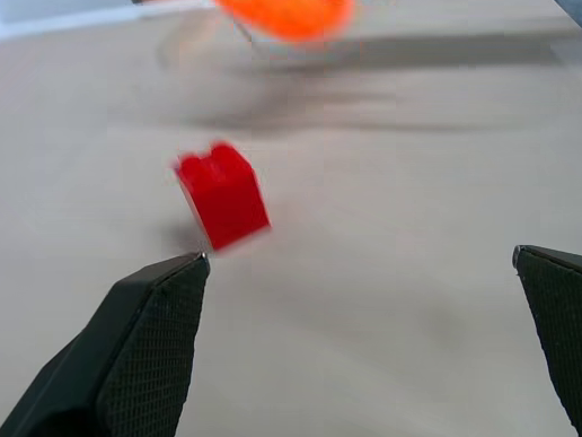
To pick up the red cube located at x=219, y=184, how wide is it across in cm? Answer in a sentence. The real-world width of the red cube located at x=219, y=184 is close to 3.2 centimetres.
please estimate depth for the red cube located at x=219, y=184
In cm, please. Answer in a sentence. The depth of the red cube located at x=219, y=184 is 19.9 centimetres.
